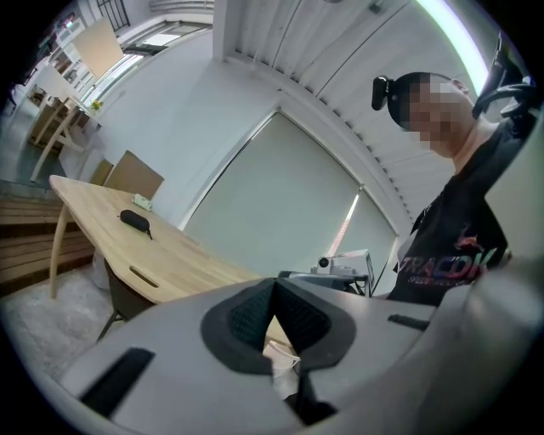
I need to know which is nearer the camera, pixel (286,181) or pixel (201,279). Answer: pixel (201,279)
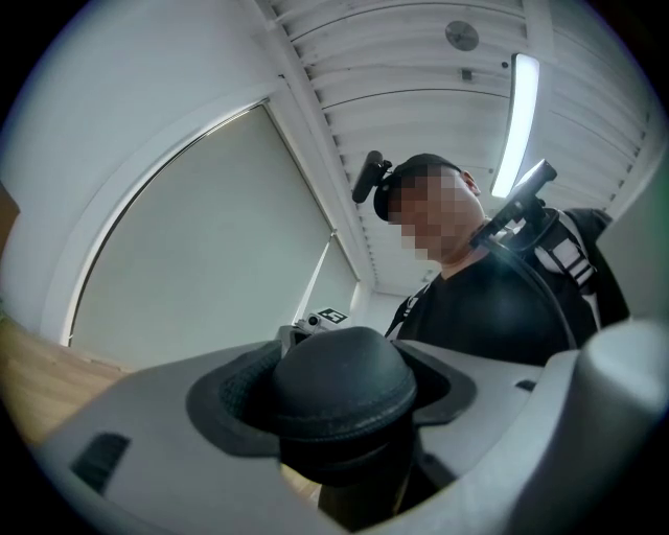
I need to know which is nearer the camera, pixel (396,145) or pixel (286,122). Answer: pixel (286,122)
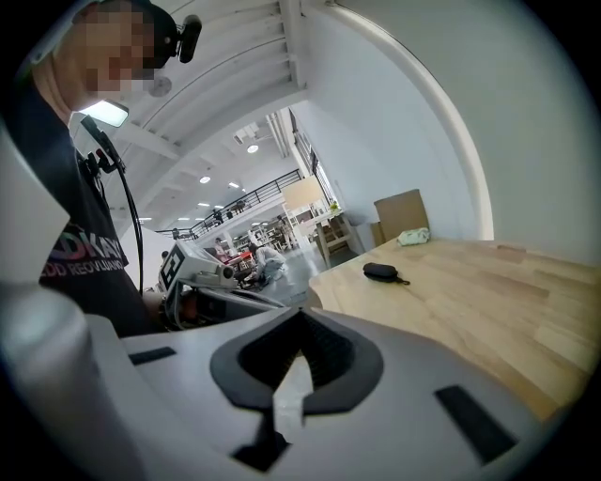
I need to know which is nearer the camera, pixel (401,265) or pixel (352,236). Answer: pixel (401,265)
